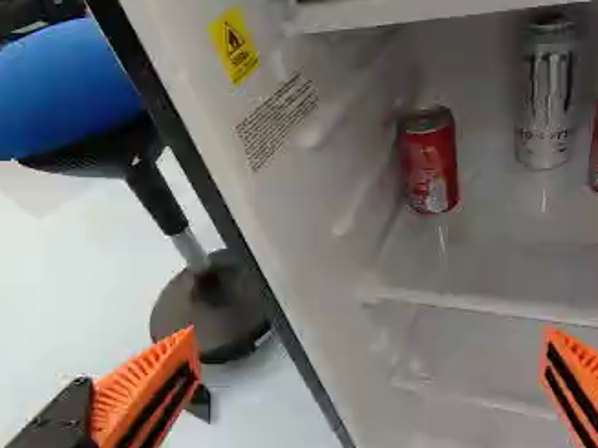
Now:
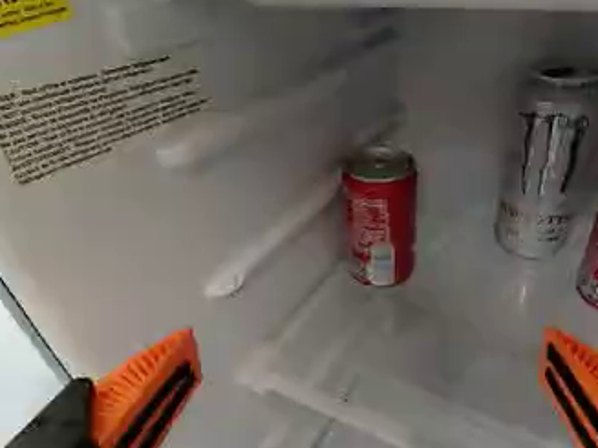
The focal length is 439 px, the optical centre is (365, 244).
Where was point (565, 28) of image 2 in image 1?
out of view
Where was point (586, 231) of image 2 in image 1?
[587, 137]
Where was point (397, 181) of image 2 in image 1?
[442, 129]
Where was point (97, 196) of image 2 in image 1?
[281, 174]
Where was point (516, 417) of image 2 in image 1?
[556, 297]
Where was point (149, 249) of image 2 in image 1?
[306, 205]
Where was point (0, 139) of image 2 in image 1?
[245, 147]
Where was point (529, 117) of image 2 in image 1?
[530, 59]
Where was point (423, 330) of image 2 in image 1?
[466, 248]
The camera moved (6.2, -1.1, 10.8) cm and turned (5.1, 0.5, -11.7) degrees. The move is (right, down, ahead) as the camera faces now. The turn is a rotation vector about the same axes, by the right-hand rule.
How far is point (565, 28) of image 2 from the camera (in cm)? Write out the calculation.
In image 1: out of view, so can't triangulate
Estimated depth ≈ 34.0 cm
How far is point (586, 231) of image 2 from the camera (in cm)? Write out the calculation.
In image 1: (587, 137)
Lens distortion: small
Without the rotation = (587, 137) rotated by (-5.1, -0.5, 11.7) degrees = (592, 223)
Shift in y = 223 − 231 = -8 px, too small to triangulate
Estimated depth ≈ 39.3 cm
